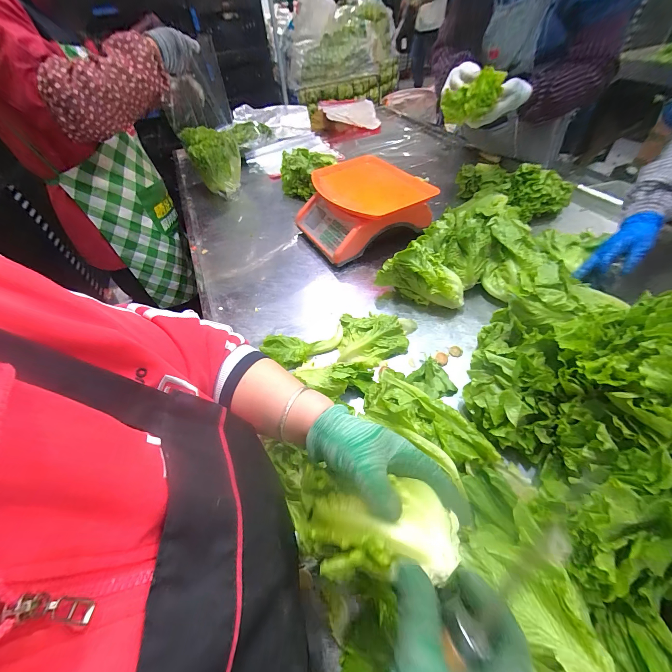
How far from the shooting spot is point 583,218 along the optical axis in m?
0.824

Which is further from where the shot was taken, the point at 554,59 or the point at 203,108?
the point at 203,108

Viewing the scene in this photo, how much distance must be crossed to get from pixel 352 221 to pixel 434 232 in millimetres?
194

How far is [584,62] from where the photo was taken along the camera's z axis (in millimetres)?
713

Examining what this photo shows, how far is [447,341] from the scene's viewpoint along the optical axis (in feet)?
1.852

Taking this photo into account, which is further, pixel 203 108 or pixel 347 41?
pixel 347 41

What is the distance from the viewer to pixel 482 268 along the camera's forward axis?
615mm

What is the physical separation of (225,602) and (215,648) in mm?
18

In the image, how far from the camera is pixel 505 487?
36.9 cm

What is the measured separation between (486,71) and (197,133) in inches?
32.84

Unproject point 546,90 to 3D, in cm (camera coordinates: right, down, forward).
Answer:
(51.5, -60.3, 72.6)

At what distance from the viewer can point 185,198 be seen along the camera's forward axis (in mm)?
1050

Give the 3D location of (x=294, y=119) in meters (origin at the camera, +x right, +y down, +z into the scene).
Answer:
(-0.183, -0.957, 1.315)

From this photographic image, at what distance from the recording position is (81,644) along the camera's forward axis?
133 millimetres

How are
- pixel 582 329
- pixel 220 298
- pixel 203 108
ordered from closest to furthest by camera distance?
pixel 582 329 → pixel 220 298 → pixel 203 108

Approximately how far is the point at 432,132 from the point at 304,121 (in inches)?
22.13

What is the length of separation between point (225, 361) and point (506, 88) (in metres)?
0.841

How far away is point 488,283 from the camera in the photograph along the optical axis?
0.615m

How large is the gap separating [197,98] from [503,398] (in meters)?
1.162

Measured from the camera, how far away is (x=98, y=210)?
2.685ft

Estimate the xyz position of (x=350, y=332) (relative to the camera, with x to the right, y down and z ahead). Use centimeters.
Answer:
(2.9, -0.7, 57.4)

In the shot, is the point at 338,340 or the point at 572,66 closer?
the point at 338,340

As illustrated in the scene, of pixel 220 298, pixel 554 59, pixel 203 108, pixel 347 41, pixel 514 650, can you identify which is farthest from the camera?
pixel 347 41
